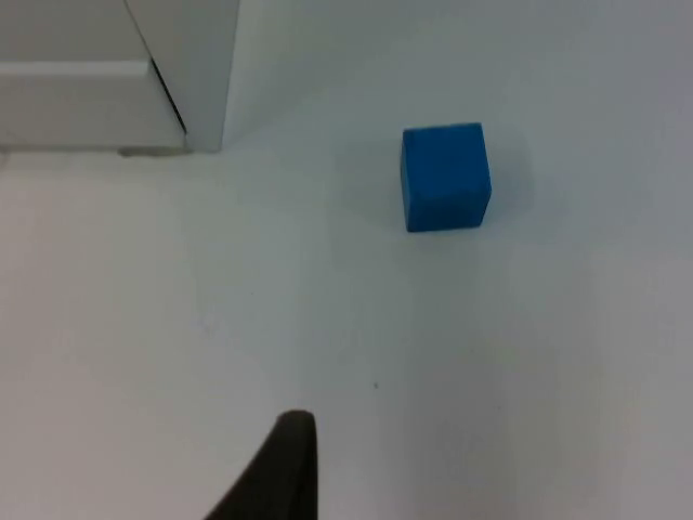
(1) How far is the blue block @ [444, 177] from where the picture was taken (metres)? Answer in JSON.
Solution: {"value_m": 0.397}
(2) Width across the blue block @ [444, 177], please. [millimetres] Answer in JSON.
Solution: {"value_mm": 53}
